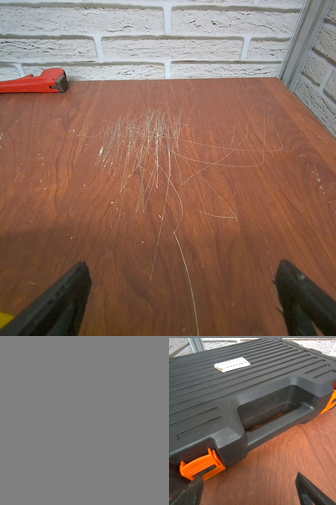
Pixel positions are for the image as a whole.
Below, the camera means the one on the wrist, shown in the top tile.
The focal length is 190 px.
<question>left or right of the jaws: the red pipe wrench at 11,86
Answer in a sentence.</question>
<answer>Relative to my fingers, the red pipe wrench at 11,86 is on my left.</answer>
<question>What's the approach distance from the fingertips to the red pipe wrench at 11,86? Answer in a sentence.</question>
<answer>Counting only the direction the gripper points, the red pipe wrench at 11,86 is ahead of the jaw tips by 30.0 cm.</answer>
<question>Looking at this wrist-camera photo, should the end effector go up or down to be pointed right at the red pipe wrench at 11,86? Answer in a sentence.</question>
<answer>Per the wrist feed, pointing the jaws at the red pipe wrench at 11,86 needs a move up.</answer>
